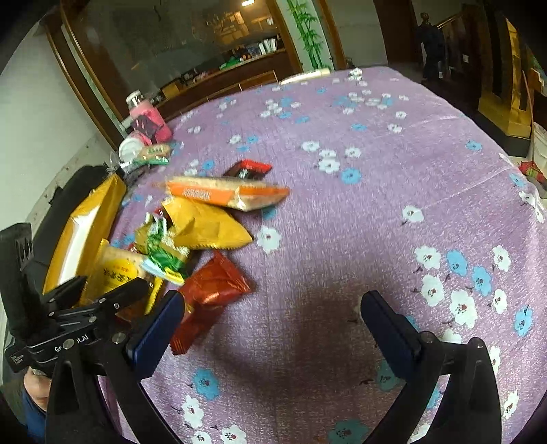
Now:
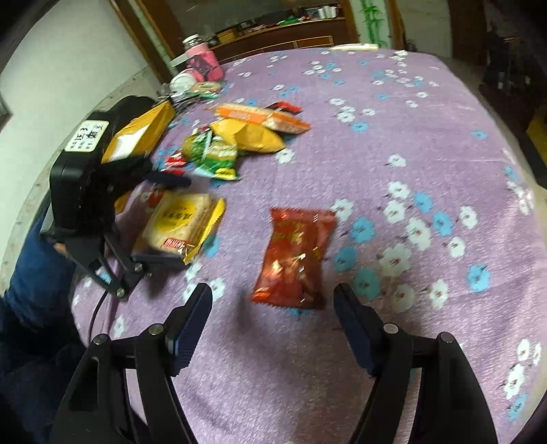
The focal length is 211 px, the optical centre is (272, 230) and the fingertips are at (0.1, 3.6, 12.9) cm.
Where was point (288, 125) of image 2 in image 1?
[263, 199]
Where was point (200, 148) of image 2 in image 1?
[156, 243]
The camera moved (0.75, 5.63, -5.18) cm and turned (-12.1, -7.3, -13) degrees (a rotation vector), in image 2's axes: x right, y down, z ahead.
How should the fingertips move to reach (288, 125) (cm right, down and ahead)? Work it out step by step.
Match in image 1: (263, 199)
Lens distortion: too large to triangulate
Depth by eye ~ 21.1 cm
Right of the camera ~ 1.7 cm
Down from the camera ~ -11.6 cm
Offset = (right, down, depth) - fingertips = (1.7, -11.6, 21.1) - (0.1, 3.6, 12.9) = (1.6, -15.2, 8.2) cm
Between the fingers? no
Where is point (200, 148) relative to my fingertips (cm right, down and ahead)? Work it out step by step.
Match in image 1: (156, 243)
Lens distortion: too large to triangulate
Depth by eye ~ 24.9 cm
Right of the camera ~ -9.5 cm
Down from the camera ~ -10.7 cm
Offset = (right, down, depth) - fingertips = (-9.5, -10.7, 24.9) - (0.1, 3.6, 12.9) = (-9.6, -14.3, 12.0) cm
Between the fingers? no
